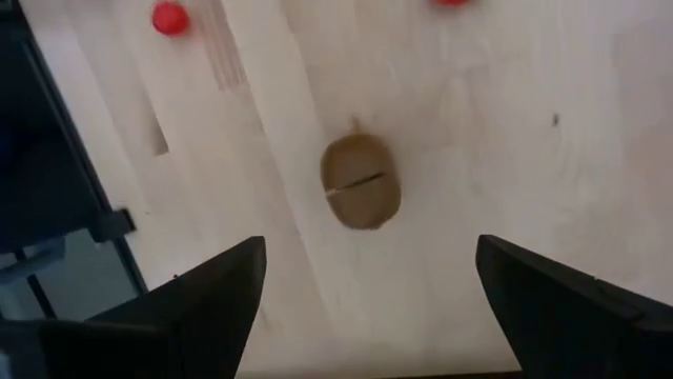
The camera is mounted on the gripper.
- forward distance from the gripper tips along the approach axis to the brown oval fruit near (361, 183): 11 centimetres
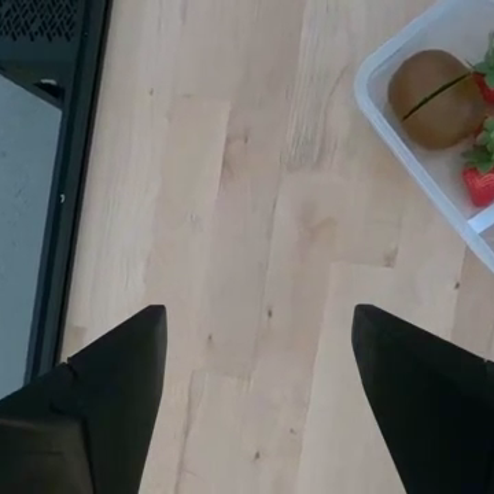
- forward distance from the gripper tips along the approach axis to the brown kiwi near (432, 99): 20 centimetres
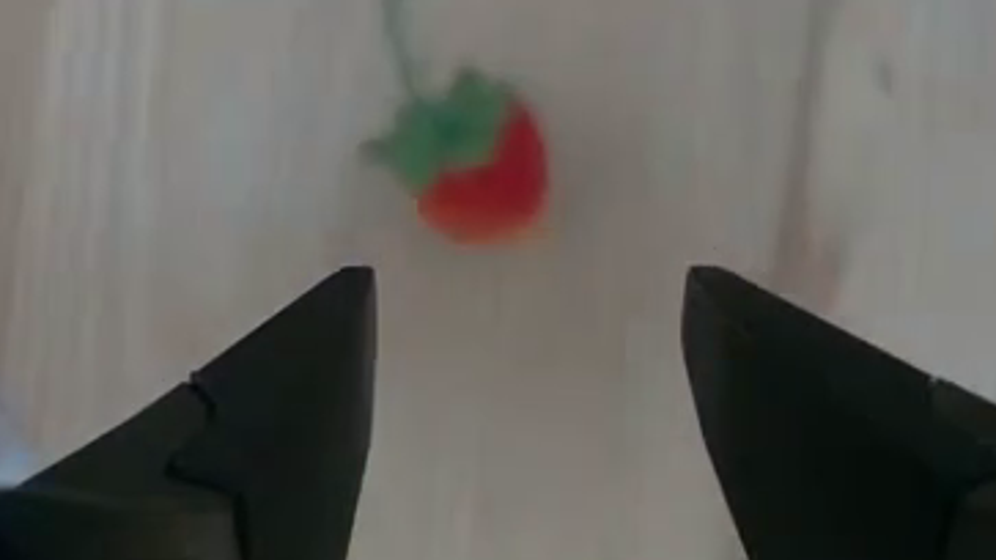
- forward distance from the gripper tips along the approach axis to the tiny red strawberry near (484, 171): 4 centimetres
